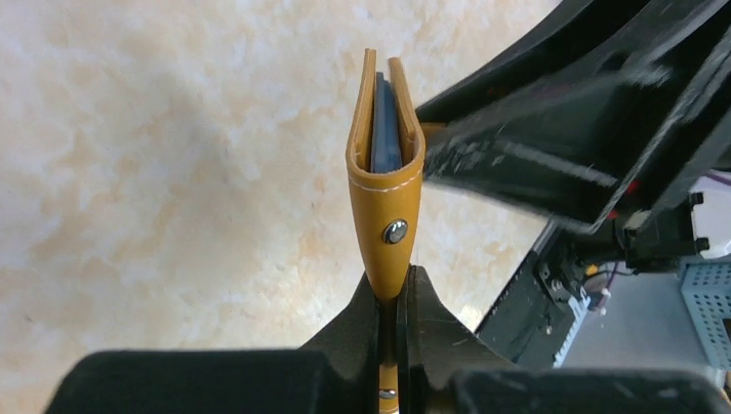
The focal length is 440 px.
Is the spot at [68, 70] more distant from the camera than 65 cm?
No

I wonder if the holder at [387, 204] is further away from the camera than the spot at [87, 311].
No

